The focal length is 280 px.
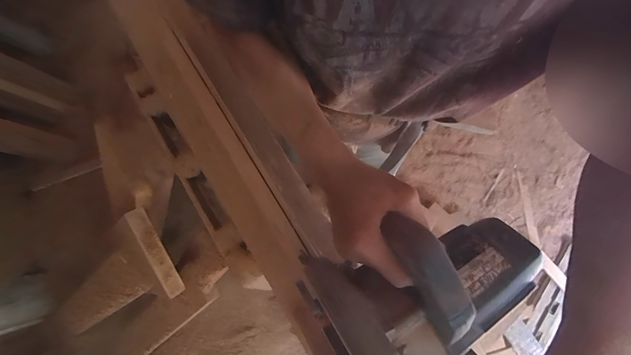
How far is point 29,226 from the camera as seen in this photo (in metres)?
1.00

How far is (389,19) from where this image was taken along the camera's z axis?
221mm

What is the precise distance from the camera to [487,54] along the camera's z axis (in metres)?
0.26

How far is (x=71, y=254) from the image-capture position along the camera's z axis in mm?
1061

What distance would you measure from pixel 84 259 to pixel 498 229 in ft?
4.58

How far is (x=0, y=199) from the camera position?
997mm

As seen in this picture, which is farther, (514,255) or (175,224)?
(175,224)

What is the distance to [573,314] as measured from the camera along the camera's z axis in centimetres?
22.6

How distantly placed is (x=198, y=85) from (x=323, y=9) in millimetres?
390

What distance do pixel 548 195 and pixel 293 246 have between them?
1.39 metres

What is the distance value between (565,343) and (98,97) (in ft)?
5.78

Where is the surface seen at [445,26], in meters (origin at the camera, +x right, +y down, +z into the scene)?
(0.101, -0.117, 0.221)

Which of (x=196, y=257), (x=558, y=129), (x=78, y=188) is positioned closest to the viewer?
(x=196, y=257)

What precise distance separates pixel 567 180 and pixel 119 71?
2.26m

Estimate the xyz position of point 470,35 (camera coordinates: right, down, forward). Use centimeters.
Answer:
(12.2, -11.2, 22.4)

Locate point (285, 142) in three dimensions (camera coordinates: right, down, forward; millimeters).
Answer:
(-65, -73, 588)

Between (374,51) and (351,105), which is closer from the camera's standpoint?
(374,51)

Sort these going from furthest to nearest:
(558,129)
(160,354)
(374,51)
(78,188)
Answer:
(558,129)
(78,188)
(160,354)
(374,51)

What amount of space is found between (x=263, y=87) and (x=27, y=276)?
1.17m

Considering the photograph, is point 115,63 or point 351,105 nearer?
point 351,105

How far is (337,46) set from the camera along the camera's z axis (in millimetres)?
256

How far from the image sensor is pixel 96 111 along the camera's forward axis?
52.37 inches

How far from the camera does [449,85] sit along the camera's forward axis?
30.1 centimetres
